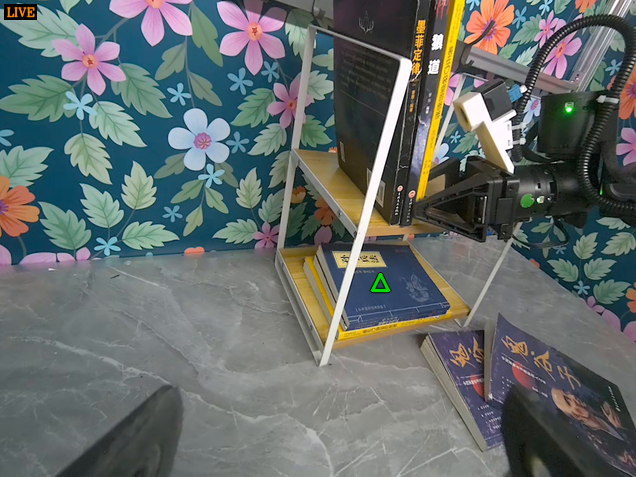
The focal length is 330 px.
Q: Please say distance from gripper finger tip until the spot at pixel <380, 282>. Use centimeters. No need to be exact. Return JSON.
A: {"answer_cm": 41}
